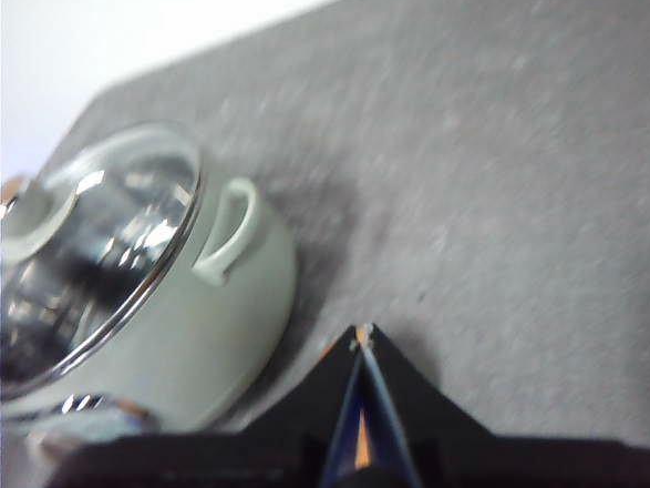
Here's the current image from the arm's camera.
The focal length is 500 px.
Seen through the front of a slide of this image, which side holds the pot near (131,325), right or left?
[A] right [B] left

B

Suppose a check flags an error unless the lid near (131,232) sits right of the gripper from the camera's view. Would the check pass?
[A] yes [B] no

B

